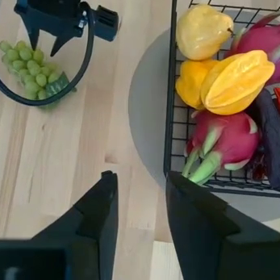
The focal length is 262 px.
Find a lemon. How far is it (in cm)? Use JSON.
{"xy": [205, 32], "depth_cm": 37.2}
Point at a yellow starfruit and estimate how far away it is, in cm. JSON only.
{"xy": [239, 81], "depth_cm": 34.0}
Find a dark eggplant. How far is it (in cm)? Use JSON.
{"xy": [276, 135], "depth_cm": 35.2}
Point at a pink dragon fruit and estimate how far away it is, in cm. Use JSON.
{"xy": [225, 138], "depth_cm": 34.8}
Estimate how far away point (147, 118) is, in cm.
45.1
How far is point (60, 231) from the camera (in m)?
0.061
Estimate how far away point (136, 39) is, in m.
0.476
